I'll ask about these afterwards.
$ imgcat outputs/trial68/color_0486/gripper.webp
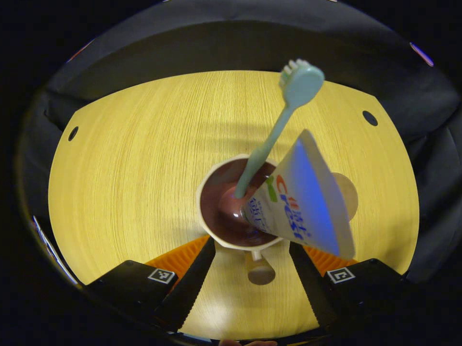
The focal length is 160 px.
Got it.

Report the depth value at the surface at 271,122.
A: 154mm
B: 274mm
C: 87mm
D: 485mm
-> B
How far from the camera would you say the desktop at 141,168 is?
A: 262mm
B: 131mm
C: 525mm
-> A
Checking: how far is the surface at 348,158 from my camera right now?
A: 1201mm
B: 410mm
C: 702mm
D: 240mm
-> D
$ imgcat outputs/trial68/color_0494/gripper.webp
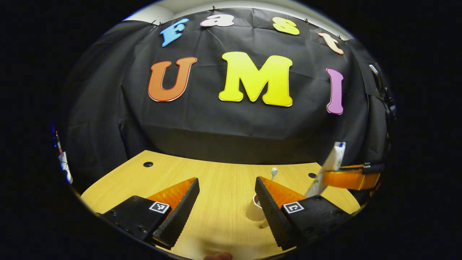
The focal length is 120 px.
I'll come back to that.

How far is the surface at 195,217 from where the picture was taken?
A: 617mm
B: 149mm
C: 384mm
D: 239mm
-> D
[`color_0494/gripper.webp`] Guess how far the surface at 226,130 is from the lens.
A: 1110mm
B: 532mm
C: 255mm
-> B
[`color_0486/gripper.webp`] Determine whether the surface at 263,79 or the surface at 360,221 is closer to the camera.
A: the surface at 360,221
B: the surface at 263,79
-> A
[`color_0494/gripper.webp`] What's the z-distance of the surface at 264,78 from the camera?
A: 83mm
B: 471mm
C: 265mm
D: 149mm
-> B
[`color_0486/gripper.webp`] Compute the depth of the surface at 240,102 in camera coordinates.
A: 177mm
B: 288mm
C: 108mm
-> B
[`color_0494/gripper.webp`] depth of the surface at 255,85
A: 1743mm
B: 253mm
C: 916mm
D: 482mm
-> D
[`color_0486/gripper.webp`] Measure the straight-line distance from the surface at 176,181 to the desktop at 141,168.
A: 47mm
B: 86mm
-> B
